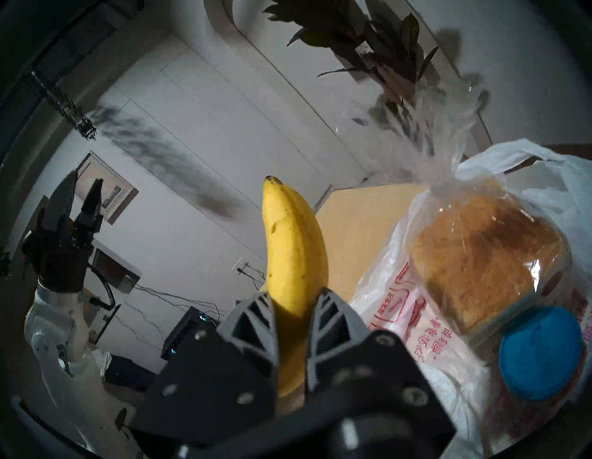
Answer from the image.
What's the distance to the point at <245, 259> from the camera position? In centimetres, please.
243
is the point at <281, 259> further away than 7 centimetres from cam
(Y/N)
Y.
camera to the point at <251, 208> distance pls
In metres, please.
2.40
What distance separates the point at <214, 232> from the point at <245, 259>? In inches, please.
17
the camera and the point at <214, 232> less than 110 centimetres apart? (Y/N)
N.
